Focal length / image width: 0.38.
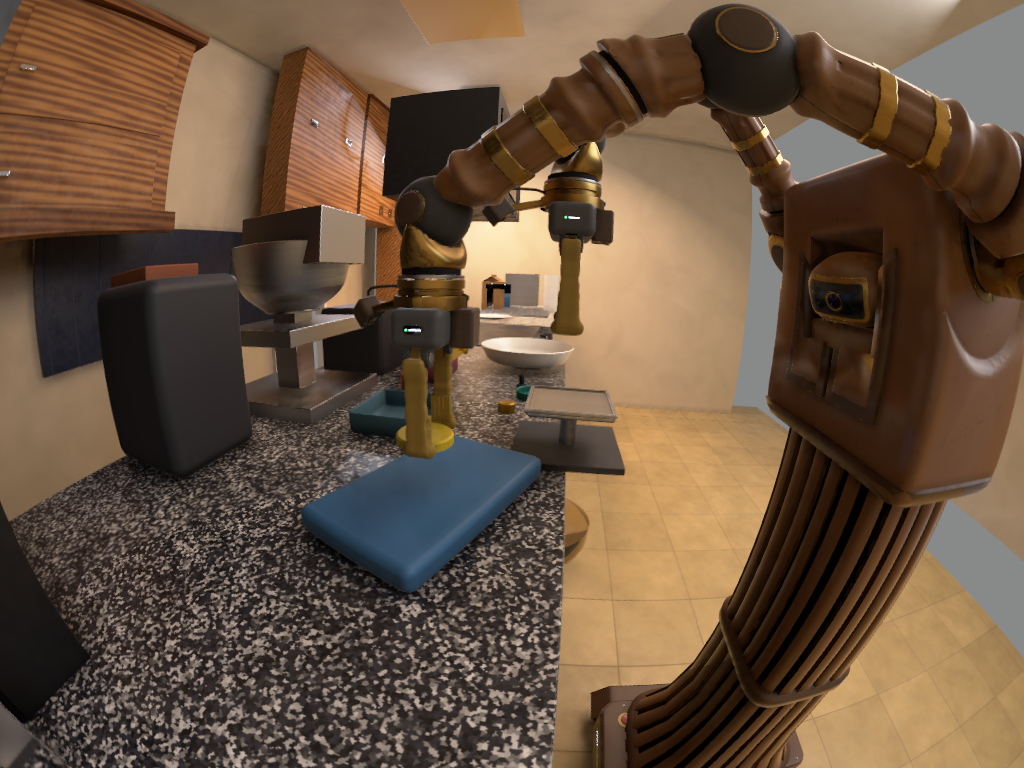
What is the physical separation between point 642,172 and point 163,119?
360.4 centimetres

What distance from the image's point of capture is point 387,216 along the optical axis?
3081mm

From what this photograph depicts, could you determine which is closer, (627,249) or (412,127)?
(412,127)

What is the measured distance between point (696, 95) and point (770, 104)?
5.6cm

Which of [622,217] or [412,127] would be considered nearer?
[412,127]

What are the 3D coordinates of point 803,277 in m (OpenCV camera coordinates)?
(0.386, -0.141, 0.399)

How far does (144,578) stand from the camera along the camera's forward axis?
0.673ft

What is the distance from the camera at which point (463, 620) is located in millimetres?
251

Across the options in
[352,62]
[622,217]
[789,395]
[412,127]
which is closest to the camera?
[789,395]

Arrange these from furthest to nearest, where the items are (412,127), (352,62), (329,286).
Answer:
1. (352,62)
2. (412,127)
3. (329,286)

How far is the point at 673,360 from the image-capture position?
11.632 feet

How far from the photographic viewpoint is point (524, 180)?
0.287 m

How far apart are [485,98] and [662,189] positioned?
2.633m

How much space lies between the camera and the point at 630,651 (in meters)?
1.075

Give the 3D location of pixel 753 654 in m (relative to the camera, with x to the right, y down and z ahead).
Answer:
(0.377, 0.422, 0.417)

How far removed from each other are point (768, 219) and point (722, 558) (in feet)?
5.271

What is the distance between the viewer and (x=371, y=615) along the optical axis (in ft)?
0.801

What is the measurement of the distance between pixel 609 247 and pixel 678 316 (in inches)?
36.53

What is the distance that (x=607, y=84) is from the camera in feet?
0.678

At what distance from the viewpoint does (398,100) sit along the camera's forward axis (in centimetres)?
116.6

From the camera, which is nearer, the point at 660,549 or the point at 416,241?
the point at 416,241

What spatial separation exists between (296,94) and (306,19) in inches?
19.02

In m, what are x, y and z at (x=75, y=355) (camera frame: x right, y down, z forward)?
(-1.818, -0.119, 0.862)
